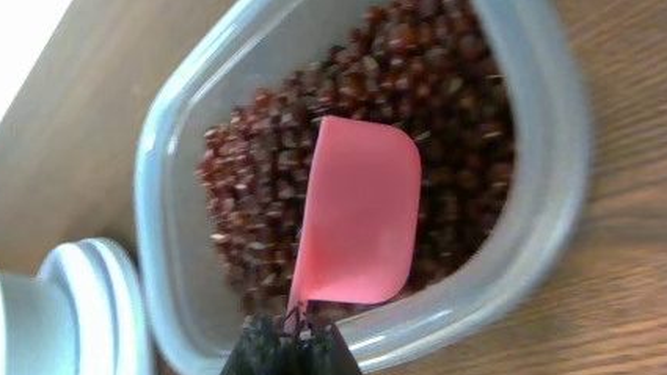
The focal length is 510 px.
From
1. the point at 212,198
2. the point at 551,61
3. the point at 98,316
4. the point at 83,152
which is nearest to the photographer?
the point at 551,61

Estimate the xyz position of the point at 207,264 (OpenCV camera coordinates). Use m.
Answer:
(-0.050, 0.030, 0.203)

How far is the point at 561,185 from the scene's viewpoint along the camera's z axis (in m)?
0.097

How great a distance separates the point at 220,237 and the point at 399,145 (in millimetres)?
110

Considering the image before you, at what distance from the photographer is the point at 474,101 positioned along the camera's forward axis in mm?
140

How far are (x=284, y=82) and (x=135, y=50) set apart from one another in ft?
0.844

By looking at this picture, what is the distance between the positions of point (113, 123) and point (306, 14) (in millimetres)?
301

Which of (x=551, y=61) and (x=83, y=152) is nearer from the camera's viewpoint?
(x=551, y=61)

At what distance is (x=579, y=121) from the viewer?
0.100 m

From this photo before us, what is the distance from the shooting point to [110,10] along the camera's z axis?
17.49 inches

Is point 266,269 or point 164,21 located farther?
point 164,21

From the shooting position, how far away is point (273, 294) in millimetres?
180

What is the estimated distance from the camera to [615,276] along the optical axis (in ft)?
0.506

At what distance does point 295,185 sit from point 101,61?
35.3cm

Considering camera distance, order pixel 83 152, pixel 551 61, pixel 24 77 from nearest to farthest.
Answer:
pixel 551 61 < pixel 83 152 < pixel 24 77

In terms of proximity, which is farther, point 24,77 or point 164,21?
point 24,77

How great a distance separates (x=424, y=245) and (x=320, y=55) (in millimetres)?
81

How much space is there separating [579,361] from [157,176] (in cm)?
16.2

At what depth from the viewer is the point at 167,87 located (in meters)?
0.195

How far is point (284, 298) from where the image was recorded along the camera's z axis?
176 millimetres

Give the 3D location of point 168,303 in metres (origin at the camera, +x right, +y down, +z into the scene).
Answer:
(-0.061, 0.043, 0.188)

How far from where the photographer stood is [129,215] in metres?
0.374

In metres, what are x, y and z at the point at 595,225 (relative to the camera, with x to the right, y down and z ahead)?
(0.078, 0.011, 0.158)
